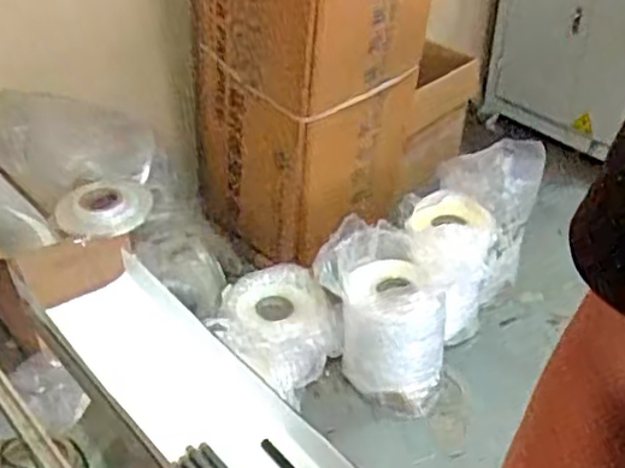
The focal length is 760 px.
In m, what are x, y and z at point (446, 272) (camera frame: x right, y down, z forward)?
(0.301, 0.086, 1.689)

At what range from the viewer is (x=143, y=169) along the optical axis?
203.9cm

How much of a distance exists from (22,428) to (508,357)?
4.019 ft

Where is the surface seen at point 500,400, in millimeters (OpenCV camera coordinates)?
(445, 393, 1745)

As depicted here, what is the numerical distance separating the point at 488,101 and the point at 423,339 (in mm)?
1376

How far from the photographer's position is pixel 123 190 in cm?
195.9

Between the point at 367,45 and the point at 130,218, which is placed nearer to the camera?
the point at 130,218

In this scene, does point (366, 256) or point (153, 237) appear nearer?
point (366, 256)

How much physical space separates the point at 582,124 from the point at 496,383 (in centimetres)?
125.8

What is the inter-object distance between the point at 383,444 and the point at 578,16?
66.51 inches

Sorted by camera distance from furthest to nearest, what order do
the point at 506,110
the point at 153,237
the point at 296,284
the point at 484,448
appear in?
the point at 506,110 → the point at 153,237 → the point at 296,284 → the point at 484,448

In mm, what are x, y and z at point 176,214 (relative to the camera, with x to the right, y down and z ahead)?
(-377, -50, 2187)

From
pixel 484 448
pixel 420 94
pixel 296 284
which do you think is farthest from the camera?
pixel 420 94

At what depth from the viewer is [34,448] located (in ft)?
2.954

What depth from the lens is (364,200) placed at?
2575 mm

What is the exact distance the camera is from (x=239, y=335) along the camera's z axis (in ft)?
5.489

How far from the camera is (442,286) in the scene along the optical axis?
164.0cm

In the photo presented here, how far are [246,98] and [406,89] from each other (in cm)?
49.5

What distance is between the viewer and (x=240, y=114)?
6.859ft

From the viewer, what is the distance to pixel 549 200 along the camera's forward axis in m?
2.331

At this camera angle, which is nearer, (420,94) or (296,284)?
(296,284)

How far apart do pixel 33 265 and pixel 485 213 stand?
108.0 centimetres

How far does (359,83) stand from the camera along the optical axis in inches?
81.56
